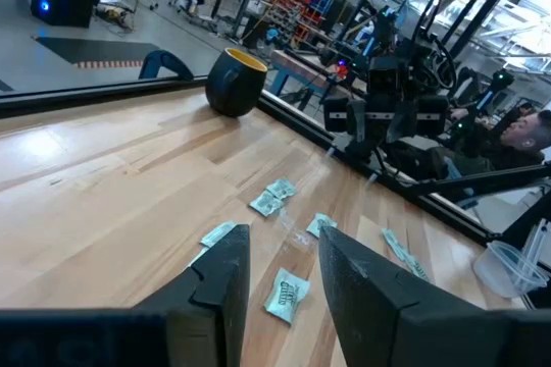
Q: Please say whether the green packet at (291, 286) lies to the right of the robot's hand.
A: Yes.
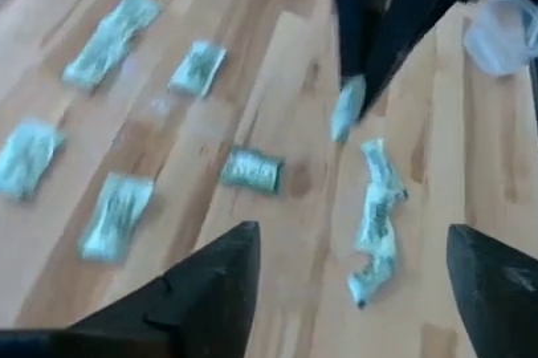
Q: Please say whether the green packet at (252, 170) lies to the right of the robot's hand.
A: No.
